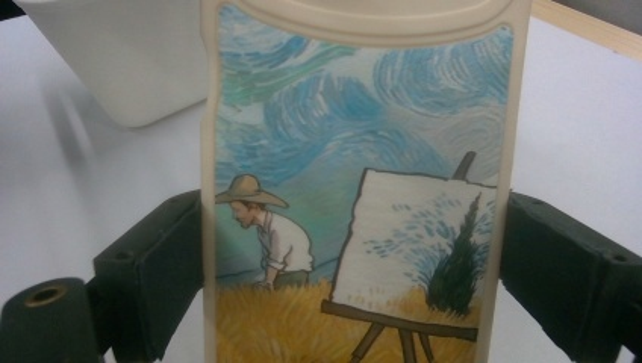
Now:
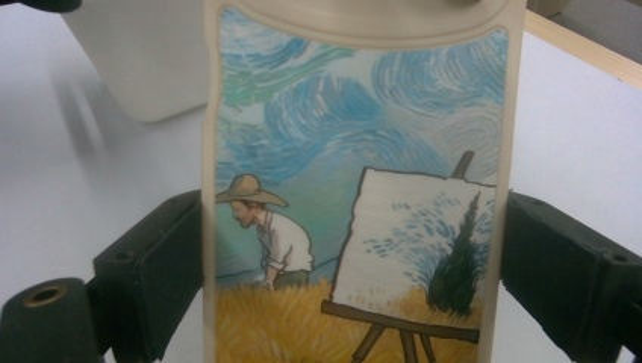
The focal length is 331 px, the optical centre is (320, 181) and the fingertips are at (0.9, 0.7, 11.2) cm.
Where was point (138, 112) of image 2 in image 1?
[125, 117]
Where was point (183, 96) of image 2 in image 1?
[169, 99]
